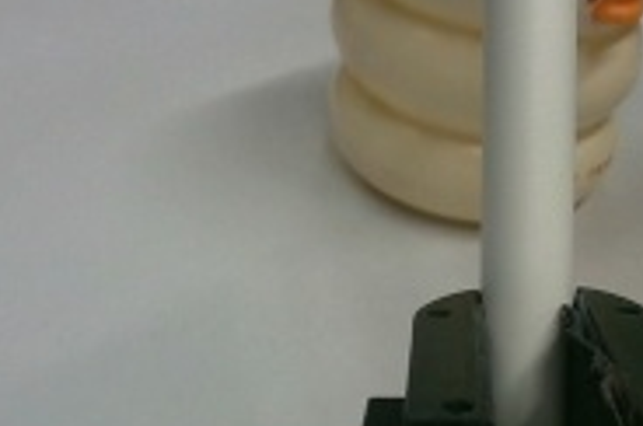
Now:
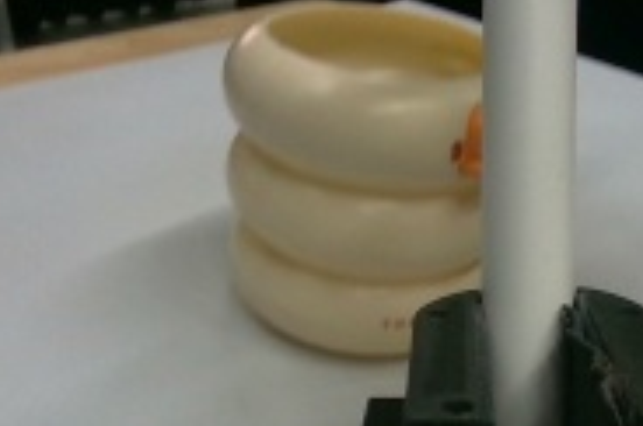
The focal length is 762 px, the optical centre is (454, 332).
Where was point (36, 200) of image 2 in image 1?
[126, 48]
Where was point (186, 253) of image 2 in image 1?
[280, 108]
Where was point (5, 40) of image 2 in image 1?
out of view
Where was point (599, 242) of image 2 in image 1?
out of view
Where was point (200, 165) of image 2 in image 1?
[290, 20]
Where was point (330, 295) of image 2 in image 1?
[437, 152]
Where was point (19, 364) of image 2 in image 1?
[117, 211]
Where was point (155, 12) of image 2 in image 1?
out of view
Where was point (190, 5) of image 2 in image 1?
out of view
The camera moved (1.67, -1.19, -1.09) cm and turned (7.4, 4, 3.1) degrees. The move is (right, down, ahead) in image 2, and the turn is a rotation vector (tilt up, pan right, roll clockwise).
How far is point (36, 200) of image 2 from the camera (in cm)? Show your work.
In image 1: (126, 48)
Lens distortion: small
Corrected for the turn = (126, 48) rotated by (-7.4, -4, -3.1) degrees = (62, 167)
Disparity in y = 167 - 200 = -33 px
Pixels from centre = 167 - 332 = -165 px
Depth = (focal length × move down - pixels from centre × move ahead) / disparity = (762 × (-1.19) - (-165) × (-1.09)) / (-33) = (-906.78 - 179.85) / (-33) = -1086.63 / (-33) = 32.9 cm
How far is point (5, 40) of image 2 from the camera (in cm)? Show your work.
In image 1: out of view, so can't triangulate
Depth ≈ 162.4 cm
